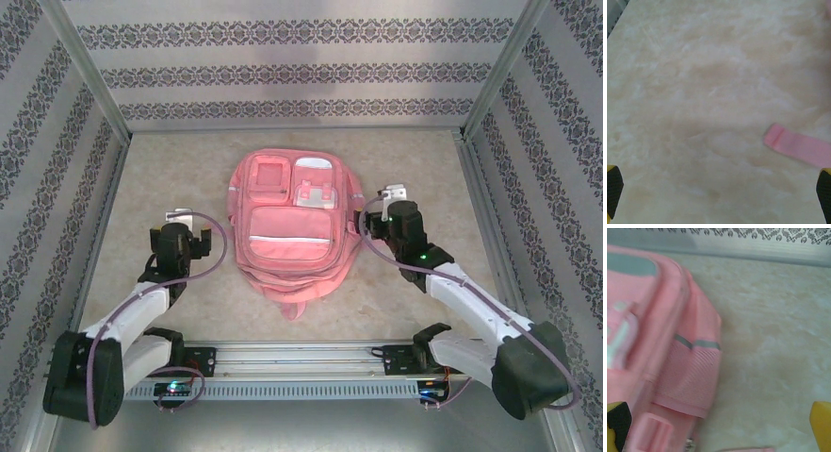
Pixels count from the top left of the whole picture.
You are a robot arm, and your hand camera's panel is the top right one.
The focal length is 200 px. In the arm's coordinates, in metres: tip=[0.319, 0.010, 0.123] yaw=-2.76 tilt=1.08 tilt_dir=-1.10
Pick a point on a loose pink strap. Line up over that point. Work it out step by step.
Loose pink strap: pixel (821, 151)
Going straight down, the gripper lands at: (738, 209)
Offset right in the image ~ 0.083 m
Offset up in the image ~ 0.048 m
Image right, in the arm's axes = (cos(yaw), sin(yaw)) = (cos(-2.76), sin(-2.76)) = (-0.928, -0.372)
Image up, in the arm's axes = (-sin(yaw), cos(yaw)) = (0.372, -0.928)
Move = offset right * image right + offset up * image up = 0.083 * (-0.928, -0.372) + 0.048 * (0.372, -0.928) = (-0.059, -0.075) m
Goal = tip + move = (0.319, 0.010) + (-0.059, -0.075) = (0.260, -0.065) m
Length of the move = sqrt((-0.059)**2 + (-0.075)**2) = 0.095 m
Already lined up (within 0.02 m)? 0.095 >= 0.02, so no
